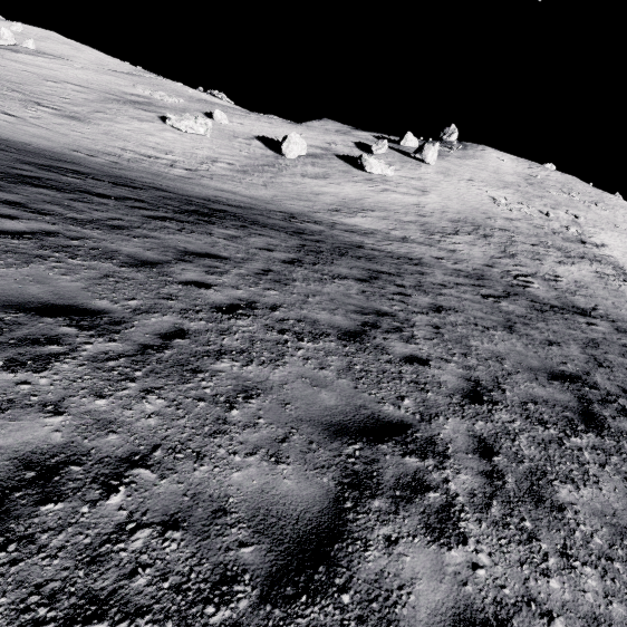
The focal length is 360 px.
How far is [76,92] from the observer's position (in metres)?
29.6

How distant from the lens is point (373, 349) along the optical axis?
6.10m

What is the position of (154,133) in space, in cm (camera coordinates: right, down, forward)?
(-1266, -1435, 2759)

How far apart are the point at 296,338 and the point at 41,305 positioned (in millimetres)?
3396

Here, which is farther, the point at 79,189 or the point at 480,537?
the point at 79,189

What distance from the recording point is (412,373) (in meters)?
5.71

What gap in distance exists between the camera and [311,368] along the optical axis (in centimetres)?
493

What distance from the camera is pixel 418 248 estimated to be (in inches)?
722

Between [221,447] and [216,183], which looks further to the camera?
[216,183]

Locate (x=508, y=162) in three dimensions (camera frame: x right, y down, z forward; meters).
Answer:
(31.45, -24.56, 57.67)

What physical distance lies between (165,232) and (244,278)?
3036mm

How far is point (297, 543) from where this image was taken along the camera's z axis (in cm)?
263

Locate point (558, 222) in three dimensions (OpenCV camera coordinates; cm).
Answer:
(2521, -944, 3708)

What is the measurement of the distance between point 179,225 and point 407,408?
8.21m

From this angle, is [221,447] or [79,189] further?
[79,189]

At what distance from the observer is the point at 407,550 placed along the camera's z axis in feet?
9.36

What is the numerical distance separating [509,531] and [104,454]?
140 inches

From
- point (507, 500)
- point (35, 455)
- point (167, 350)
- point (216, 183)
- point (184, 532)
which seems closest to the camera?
point (184, 532)

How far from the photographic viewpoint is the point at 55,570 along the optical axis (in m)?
2.05

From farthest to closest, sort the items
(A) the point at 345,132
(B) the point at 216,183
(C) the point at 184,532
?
(A) the point at 345,132 → (B) the point at 216,183 → (C) the point at 184,532

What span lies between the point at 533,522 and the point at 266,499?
2.62 m

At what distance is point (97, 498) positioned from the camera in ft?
8.14

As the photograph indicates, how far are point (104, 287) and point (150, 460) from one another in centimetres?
343
